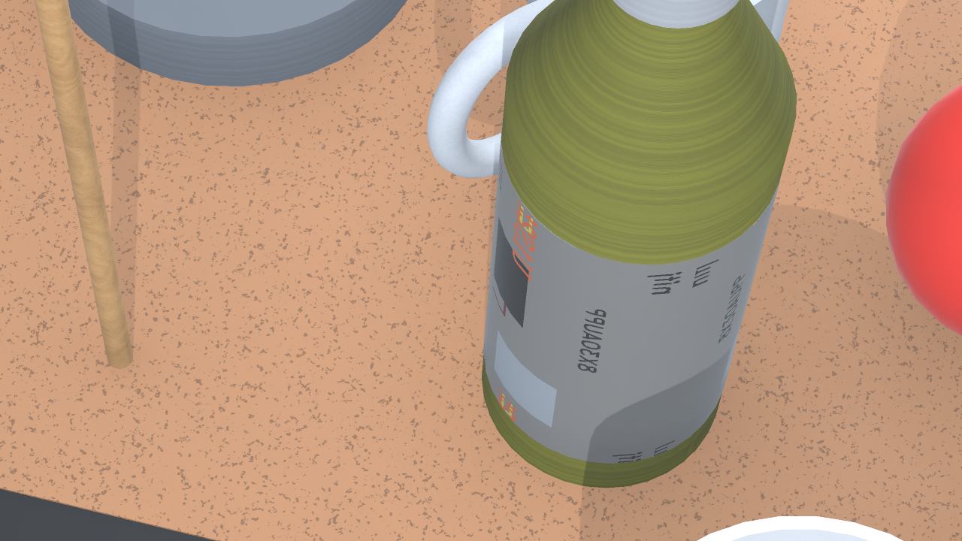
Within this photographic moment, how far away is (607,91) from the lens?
0.505 meters

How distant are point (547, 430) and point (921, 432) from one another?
0.335 feet

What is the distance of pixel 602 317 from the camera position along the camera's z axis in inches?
22.00

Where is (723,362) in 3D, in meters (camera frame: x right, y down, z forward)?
(0.058, 0.022, 0.605)

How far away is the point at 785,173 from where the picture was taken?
68.5 centimetres

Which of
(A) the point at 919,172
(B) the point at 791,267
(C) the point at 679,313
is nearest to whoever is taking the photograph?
(C) the point at 679,313

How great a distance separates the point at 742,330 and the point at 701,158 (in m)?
0.155

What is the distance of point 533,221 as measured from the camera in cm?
54.2

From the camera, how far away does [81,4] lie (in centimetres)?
68.5

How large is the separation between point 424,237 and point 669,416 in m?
0.098

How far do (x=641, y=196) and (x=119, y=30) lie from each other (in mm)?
217

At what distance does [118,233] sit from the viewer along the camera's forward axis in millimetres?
668

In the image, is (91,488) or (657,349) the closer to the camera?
(657,349)

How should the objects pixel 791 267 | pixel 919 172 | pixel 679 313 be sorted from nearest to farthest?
pixel 679 313, pixel 919 172, pixel 791 267

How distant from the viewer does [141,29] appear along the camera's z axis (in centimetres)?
67.6

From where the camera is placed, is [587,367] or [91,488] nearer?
[587,367]

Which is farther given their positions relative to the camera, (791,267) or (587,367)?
(791,267)

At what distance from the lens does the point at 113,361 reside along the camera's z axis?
64.5cm

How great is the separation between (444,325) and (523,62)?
143mm

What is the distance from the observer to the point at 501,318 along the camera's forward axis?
59.6 cm

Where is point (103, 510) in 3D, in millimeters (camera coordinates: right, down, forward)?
(-95, 60, 629)

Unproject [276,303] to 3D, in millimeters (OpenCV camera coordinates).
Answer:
(-54, 9, 659)
